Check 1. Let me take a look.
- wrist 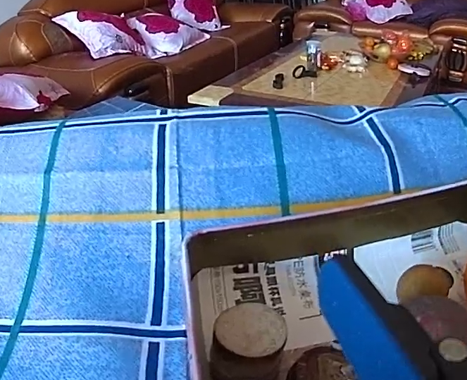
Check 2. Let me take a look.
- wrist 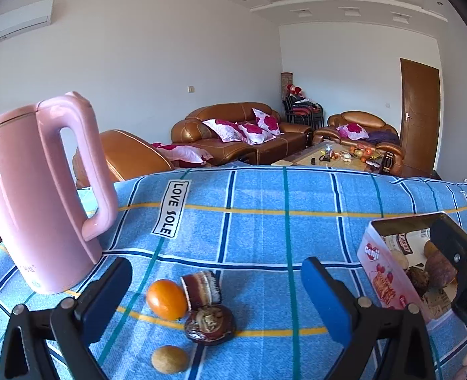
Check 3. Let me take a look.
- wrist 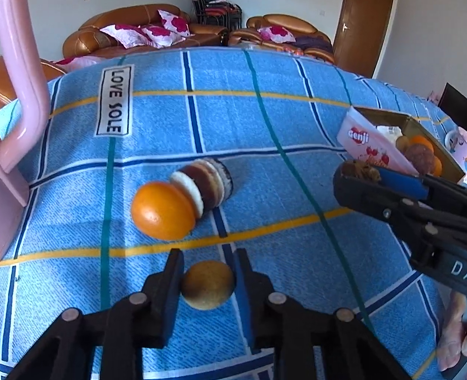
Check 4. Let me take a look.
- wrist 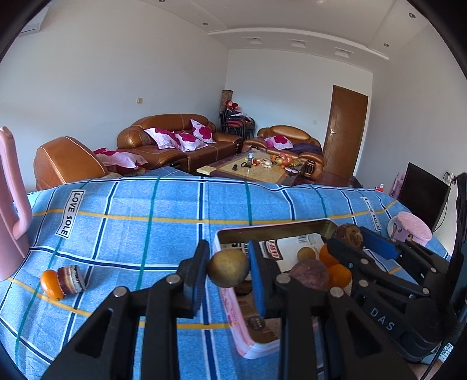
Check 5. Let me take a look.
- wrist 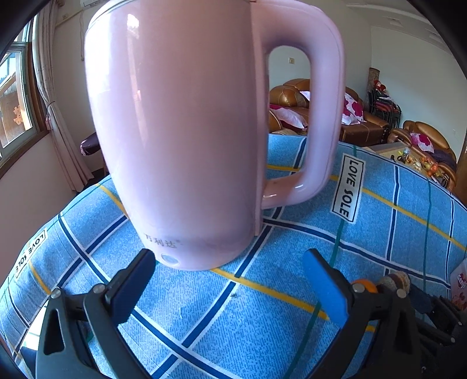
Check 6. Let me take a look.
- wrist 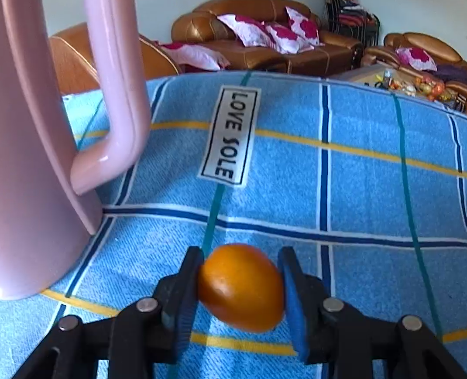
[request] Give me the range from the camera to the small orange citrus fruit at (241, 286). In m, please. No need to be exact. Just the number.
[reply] 0.1
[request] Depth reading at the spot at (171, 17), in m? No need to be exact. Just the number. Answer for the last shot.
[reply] 2.0
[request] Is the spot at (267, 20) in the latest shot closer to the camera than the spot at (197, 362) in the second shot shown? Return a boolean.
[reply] False
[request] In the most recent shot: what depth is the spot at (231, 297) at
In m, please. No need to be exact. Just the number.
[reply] 0.1
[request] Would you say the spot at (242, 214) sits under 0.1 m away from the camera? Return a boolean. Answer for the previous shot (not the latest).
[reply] False
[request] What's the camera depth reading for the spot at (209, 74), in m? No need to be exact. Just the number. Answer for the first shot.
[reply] 2.4
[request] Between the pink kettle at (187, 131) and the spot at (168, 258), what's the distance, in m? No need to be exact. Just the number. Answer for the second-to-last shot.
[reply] 0.1
